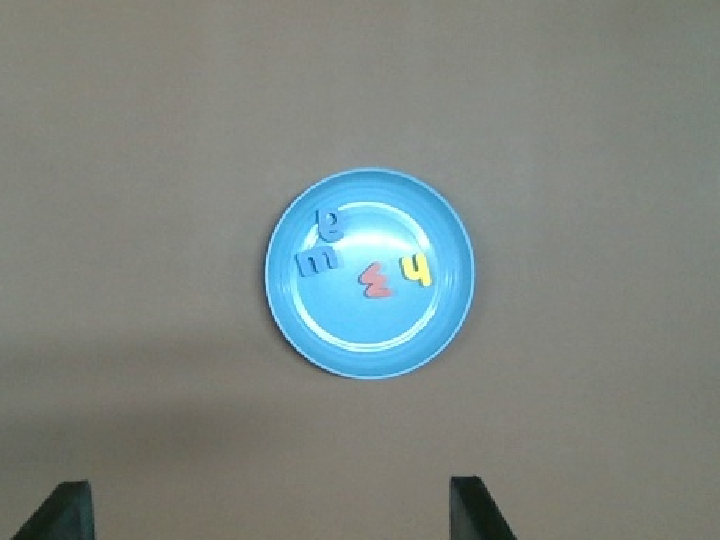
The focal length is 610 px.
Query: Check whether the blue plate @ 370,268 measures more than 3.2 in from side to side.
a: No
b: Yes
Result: b: Yes
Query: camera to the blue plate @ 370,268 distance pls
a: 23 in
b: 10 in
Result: a: 23 in
